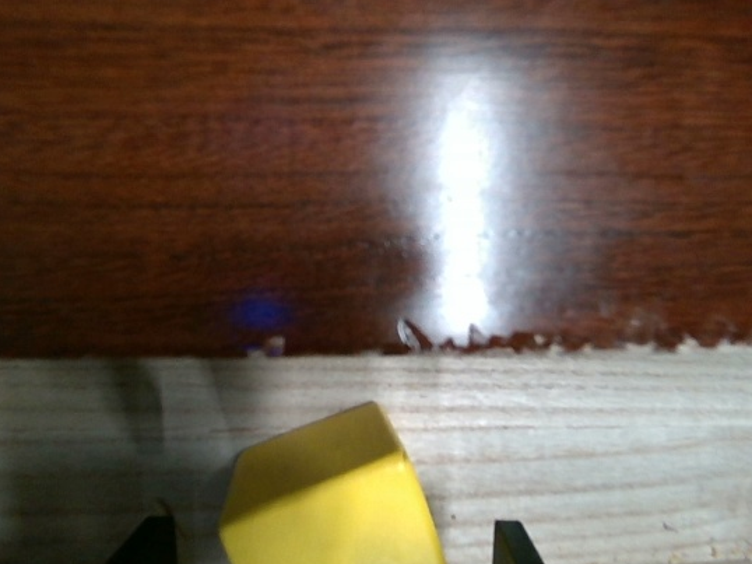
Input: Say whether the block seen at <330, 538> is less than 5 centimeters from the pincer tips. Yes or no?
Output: Yes
